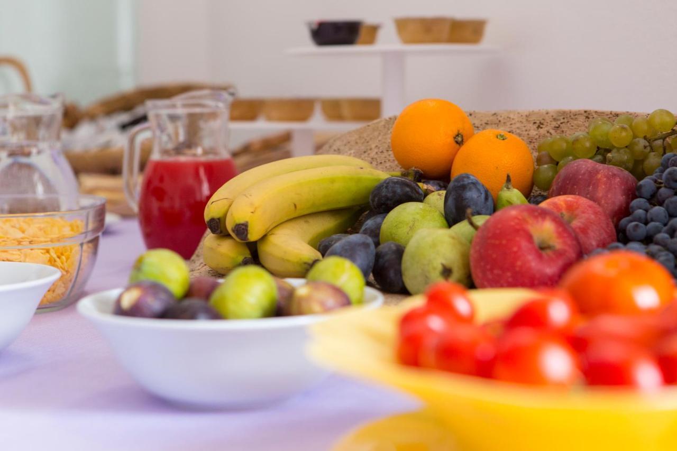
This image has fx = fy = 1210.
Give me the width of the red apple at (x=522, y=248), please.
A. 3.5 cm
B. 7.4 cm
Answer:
B
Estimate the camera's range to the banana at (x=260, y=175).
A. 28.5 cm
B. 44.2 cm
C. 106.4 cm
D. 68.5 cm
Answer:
C
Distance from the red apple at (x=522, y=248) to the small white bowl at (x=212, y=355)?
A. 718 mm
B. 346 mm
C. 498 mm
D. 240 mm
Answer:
D
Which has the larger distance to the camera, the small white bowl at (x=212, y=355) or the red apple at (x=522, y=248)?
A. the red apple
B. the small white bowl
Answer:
A
